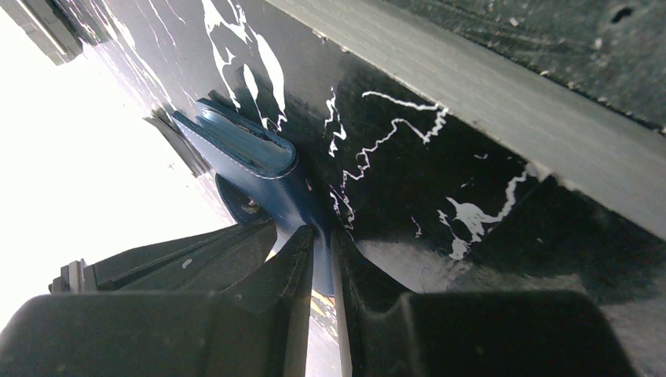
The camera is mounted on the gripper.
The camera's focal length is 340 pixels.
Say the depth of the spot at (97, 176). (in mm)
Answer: about 761 millimeters
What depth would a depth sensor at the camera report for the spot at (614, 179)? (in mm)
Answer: about 47 millimeters
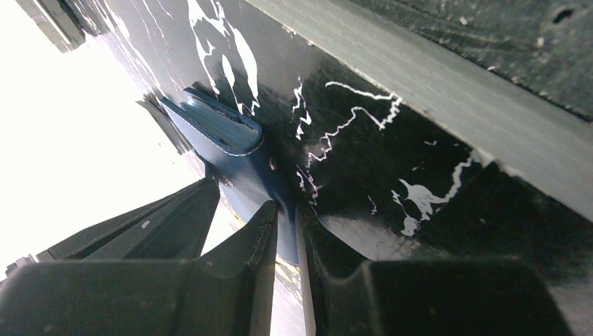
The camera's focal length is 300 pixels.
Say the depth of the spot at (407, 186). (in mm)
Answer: about 71 millimeters
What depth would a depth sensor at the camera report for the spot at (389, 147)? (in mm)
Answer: about 67 millimeters
